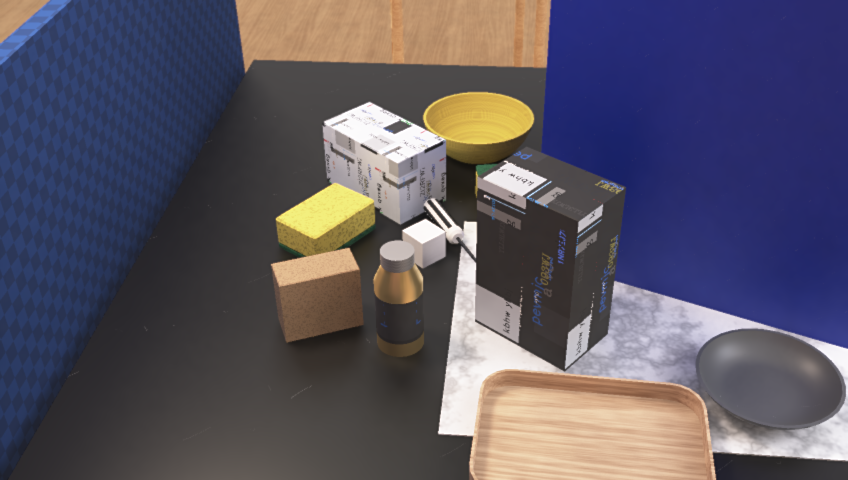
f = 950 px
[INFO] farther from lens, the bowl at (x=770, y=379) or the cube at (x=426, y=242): the cube
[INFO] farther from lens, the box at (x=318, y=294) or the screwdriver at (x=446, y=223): the screwdriver
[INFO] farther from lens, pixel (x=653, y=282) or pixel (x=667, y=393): pixel (x=653, y=282)
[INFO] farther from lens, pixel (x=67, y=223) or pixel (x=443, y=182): pixel (x=443, y=182)
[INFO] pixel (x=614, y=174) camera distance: 881 millimeters
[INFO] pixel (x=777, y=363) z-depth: 835 millimeters
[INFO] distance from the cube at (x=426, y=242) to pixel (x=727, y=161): 302 millimeters
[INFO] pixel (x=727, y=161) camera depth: 819 millimeters
